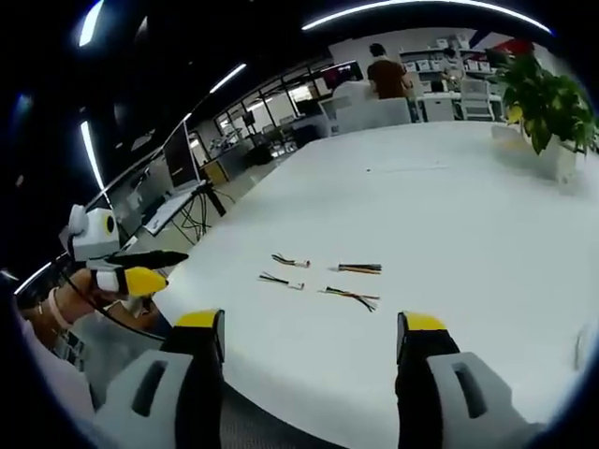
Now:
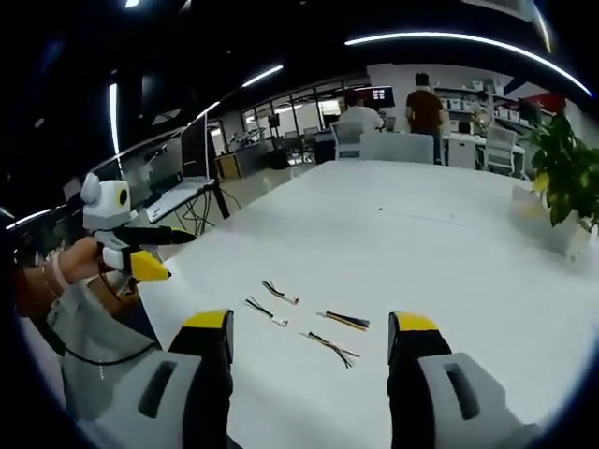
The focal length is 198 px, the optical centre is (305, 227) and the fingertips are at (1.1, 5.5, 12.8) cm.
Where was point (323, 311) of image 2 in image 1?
[335, 266]
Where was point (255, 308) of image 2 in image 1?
[269, 280]
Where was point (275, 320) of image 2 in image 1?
[291, 285]
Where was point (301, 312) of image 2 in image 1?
[315, 272]
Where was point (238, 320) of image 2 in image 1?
[255, 295]
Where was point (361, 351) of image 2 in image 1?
[380, 292]
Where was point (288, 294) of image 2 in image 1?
[298, 259]
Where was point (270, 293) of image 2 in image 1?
[281, 264]
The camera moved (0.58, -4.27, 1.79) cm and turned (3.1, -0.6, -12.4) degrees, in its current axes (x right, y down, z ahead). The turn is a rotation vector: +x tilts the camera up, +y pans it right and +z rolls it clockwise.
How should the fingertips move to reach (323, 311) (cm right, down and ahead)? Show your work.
Same point in image 1: (335, 266)
Lens distortion: too large to triangulate
Estimated depth ≈ 28.6 cm
Right of the camera ≈ 2.7 cm
Down from the camera ≈ 13.1 cm
From the fingertips = (right, down, depth) − fingertips = (2.7, 13.1, 28.6) − (1.1, 5.5, 12.8) = (1.6, 7.6, 15.8) cm
Between the fingers? no
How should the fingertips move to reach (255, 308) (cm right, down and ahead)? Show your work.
Same point in image 1: (269, 280)
Lens distortion: too large to triangulate
Estimated depth ≈ 31.5 cm
Right of the camera ≈ -8.8 cm
Down from the camera ≈ 14.0 cm
From the fingertips = (right, down, depth) − fingertips = (-8.8, 14.0, 31.5) − (1.1, 5.5, 12.8) = (-9.9, 8.5, 18.7) cm
Between the fingers? no
